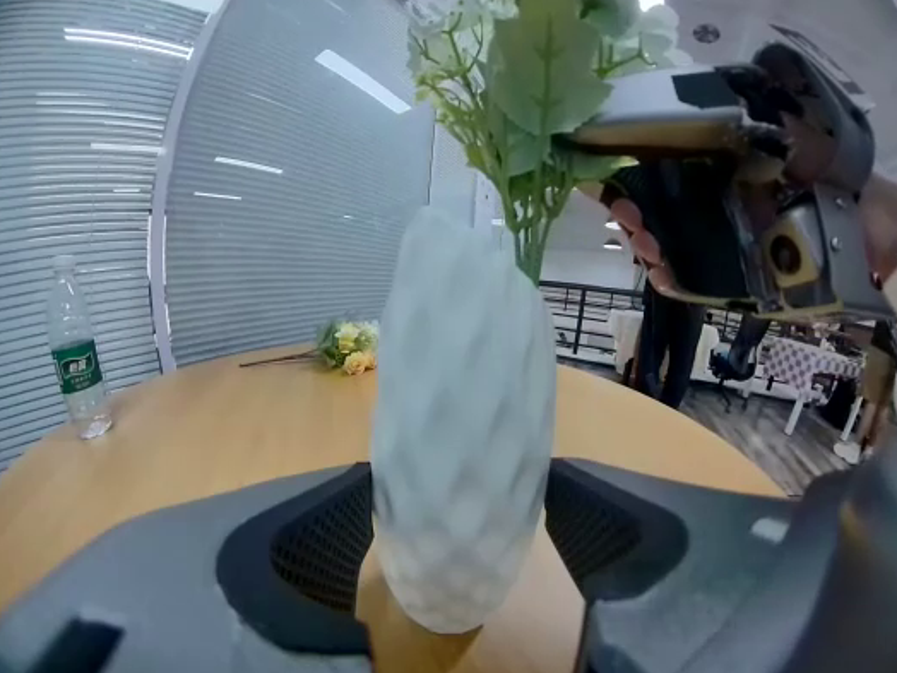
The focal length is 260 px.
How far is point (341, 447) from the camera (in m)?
0.267
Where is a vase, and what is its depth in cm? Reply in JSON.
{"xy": [466, 358], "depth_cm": 6.8}
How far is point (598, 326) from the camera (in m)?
3.254
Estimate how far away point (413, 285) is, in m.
0.069
